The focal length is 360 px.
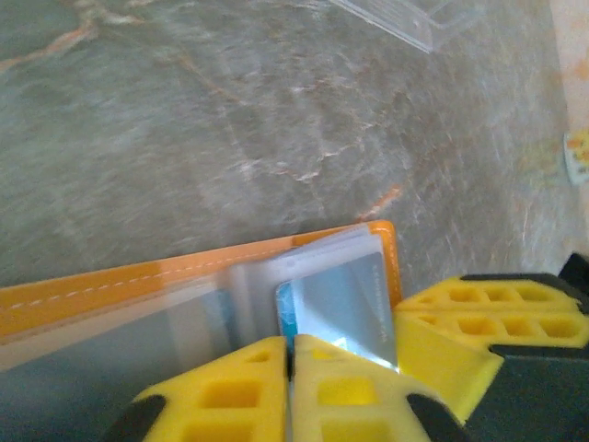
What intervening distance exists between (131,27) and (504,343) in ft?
0.453

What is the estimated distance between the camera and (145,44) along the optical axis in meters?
0.092

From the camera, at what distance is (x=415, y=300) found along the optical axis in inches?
5.47

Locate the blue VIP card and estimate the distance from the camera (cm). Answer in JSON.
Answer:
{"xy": [336, 308], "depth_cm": 11.0}

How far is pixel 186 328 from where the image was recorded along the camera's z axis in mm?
91

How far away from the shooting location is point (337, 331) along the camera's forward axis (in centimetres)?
10.8

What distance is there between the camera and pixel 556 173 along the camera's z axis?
0.427 metres

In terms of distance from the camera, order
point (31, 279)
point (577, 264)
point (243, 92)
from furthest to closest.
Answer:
point (577, 264) → point (243, 92) → point (31, 279)

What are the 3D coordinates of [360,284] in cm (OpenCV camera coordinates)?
(2.3, 2.1, 11.9)

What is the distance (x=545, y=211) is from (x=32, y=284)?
1.422ft

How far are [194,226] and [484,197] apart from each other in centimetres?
22.2

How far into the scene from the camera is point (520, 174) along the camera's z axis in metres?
0.318

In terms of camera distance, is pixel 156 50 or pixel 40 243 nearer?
pixel 40 243

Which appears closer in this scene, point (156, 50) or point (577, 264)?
point (156, 50)

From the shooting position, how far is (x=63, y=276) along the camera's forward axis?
0.242ft

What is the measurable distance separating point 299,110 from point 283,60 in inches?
0.71

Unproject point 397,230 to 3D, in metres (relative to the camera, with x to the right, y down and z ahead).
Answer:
(0.049, 0.004, 0.165)

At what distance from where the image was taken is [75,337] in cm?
7.4
